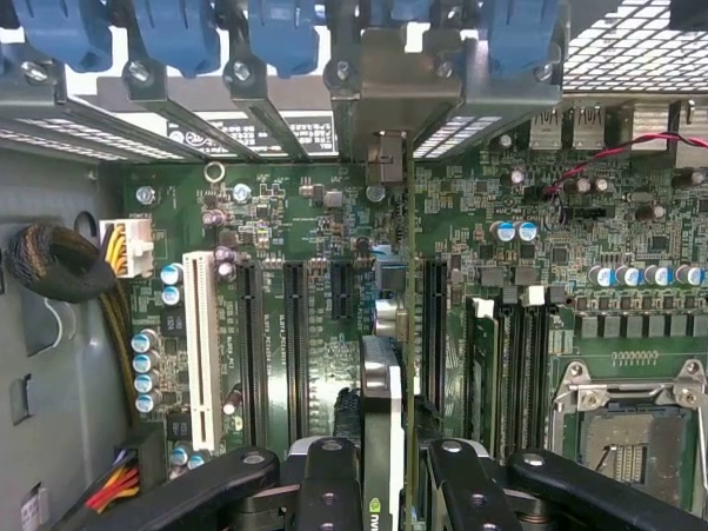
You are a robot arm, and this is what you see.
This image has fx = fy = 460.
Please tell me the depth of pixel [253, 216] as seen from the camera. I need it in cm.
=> 20.4 centimeters
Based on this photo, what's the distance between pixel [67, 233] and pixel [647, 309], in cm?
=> 24.1 centimeters
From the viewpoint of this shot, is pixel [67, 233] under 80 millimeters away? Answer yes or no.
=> no
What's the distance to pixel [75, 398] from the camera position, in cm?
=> 17.8 centimeters
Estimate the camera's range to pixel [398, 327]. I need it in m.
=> 0.145 meters
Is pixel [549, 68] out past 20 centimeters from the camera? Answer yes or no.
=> no
